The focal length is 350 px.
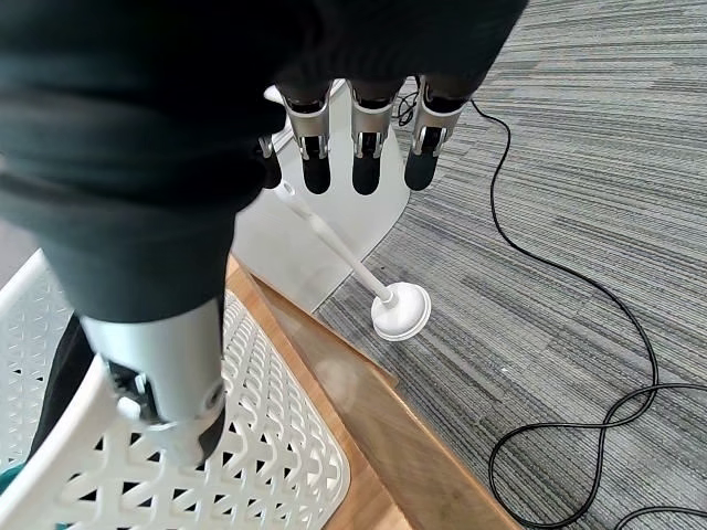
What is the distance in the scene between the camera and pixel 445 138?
0.151 m

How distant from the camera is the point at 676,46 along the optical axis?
0.752 m

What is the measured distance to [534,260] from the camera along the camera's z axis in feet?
2.232

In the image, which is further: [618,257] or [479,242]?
[479,242]

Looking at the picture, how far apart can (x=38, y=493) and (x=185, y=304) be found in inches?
3.17

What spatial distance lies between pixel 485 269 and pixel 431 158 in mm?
626

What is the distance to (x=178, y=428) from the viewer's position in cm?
8.3

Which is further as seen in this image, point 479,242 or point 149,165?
point 479,242

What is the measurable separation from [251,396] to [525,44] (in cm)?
134.7

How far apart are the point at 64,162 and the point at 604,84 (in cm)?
110.8

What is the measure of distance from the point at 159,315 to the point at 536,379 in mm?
633

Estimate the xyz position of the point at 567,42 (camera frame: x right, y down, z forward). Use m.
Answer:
(0.637, -0.660, 0.959)

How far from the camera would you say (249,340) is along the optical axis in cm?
18.7

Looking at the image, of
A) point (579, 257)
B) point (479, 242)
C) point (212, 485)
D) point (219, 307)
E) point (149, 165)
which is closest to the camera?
point (149, 165)

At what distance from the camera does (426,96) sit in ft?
0.407

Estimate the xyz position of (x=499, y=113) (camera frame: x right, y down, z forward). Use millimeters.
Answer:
(451, -464, 965)

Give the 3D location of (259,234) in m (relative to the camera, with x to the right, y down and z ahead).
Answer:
(-0.155, -0.093, 0.696)

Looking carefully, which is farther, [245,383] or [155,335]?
[245,383]

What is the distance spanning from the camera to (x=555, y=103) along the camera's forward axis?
0.868 metres

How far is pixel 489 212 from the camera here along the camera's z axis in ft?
2.630

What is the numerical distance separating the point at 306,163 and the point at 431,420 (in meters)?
0.580

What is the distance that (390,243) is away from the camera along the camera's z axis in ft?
3.057

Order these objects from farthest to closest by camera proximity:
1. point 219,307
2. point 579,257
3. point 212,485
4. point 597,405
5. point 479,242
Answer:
point 479,242, point 579,257, point 597,405, point 212,485, point 219,307
